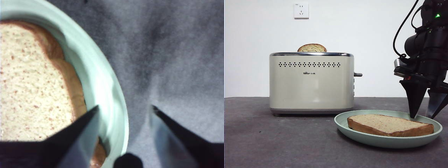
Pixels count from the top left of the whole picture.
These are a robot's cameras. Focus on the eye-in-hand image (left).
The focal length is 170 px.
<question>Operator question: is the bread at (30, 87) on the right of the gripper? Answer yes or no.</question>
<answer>no</answer>
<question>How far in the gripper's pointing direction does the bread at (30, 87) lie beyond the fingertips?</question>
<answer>2 centimeters</answer>
